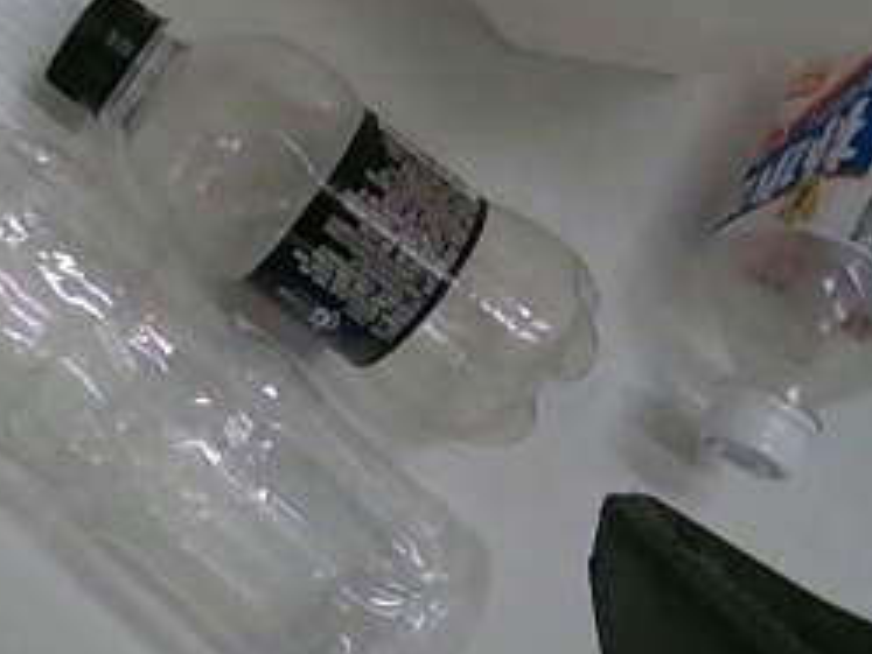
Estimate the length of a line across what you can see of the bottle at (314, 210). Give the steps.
True span ≈ 14.8 cm
Endpoints: (73, 26), (541, 382)
Apparent span = √((541 − 73)² + (382 − 26)²) = 588 px
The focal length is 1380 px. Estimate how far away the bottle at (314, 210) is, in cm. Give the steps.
Depth = focal length × true span / apparent span = 1380 × 14.8 / 588 = 34.7 cm
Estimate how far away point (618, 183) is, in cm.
42.3
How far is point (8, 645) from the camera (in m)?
0.366
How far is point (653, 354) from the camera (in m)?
0.427
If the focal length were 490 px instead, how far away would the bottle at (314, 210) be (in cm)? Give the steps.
Depth = focal length × true span / apparent span = 490 × 14.8 / 588 = 12.3 cm
